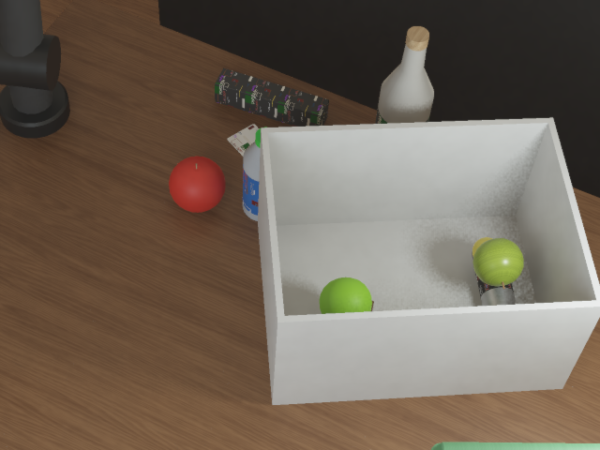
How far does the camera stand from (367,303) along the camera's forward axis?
1.529 meters

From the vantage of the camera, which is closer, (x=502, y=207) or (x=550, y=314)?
(x=550, y=314)

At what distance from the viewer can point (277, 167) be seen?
1.586 metres

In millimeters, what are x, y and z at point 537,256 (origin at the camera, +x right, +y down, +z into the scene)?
(339, 45, 1631)

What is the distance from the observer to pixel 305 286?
64.66 inches

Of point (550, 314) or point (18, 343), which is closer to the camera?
point (550, 314)

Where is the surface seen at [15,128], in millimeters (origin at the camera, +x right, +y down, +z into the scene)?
(-438, -148, 1760)

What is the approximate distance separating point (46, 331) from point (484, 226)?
659mm

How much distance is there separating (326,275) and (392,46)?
62.2cm

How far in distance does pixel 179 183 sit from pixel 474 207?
44.0 centimetres

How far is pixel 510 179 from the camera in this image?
5.435 feet

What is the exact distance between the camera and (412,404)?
5.073 feet

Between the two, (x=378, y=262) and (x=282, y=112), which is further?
(x=282, y=112)

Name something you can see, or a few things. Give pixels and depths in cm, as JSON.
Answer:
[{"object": "box", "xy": [270, 99], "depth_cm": 178.9}]

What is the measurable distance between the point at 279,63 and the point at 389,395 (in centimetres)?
94.5

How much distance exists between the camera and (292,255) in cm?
167.2

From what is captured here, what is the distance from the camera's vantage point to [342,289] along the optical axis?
4.985 feet

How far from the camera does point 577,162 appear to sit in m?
2.121
